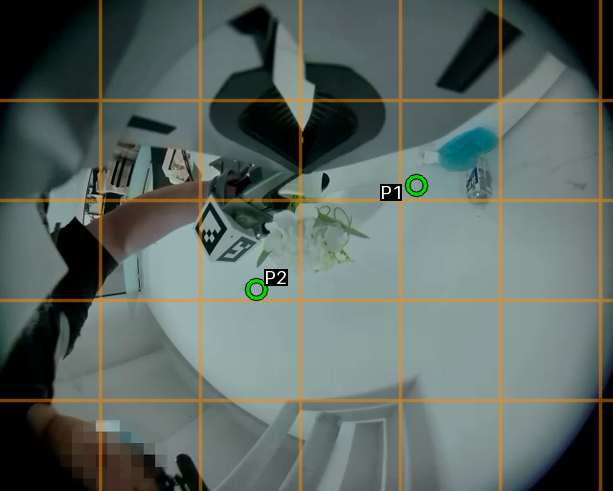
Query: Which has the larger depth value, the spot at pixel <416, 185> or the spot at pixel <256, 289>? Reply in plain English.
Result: When the spot at pixel <416, 185> and the spot at pixel <256, 289> are compared by camera distance, the farther is the spot at pixel <256, 289>.
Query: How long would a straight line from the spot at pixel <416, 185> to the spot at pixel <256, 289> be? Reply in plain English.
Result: A straight line from the spot at pixel <416, 185> to the spot at pixel <256, 289> would be 0.753m long.
